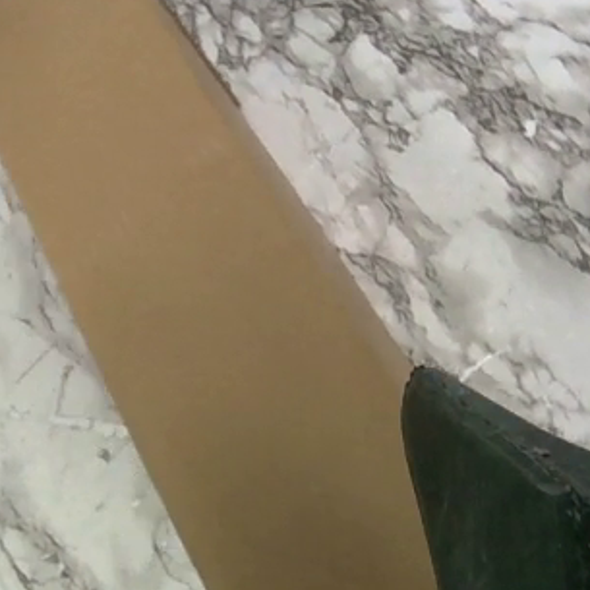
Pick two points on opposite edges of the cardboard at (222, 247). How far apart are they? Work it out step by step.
True size ≈ 6.5 cm
Endpoints: (75, 319), (305, 207)
Apparent size = sqrt((305 - 75)^2 + (319 - 207)^2) = 256 px
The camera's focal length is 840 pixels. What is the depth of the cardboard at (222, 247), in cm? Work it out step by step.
Depth = focal length * true size / apparent size = 840 * 6.5 / 256 = 21.3 cm
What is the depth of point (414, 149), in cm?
39.4
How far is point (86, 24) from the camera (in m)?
0.251
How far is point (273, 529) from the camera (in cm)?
18.5
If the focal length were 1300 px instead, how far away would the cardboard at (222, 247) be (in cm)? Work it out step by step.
Depth = focal length * true size / apparent size = 1300 * 6.5 / 256 = 33.0 cm
